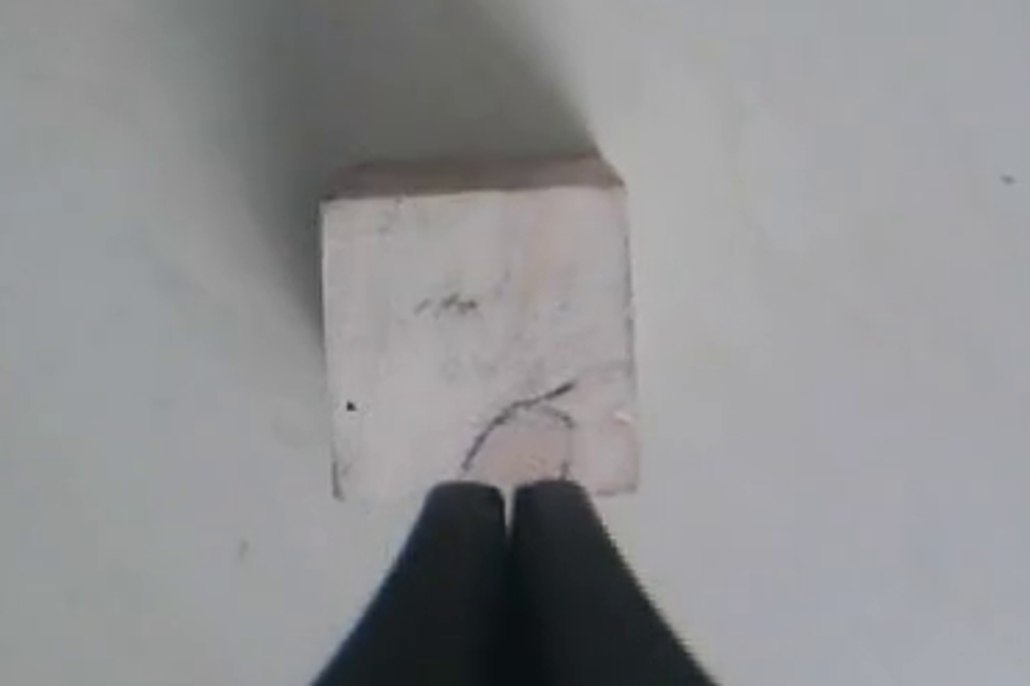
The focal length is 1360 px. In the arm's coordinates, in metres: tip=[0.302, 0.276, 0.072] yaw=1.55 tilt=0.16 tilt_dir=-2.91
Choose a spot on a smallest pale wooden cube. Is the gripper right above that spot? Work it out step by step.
Smallest pale wooden cube: at (478, 279)
Going straight down, the gripper lands at: (507, 380)
Gap right in the image ≈ -0.003 m
Gap up in the image ≈ 0.013 m
Image right, in the arm's axes = (cos(yaw), sin(yaw)) = (cos(1.55), sin(1.55)) = (0.021, 1.000)
Image up, in the arm's axes = (-sin(yaw), cos(yaw)) = (-1.000, 0.021)
Move = gap right × image right + gap up × image up = -0.003 × (0.021, 1.000) + 0.013 × (-1.000, 0.021) = (-0.013, -0.003) m
Target = tip + move = (0.302, 0.276) + (-0.013, -0.003) = (0.289, 0.273) m
Distance to move = √((-0.013)² + (-0.003)²) = 0.013 m
Lined up (within 0.02 m)? 0.013 < 0.02, so yes
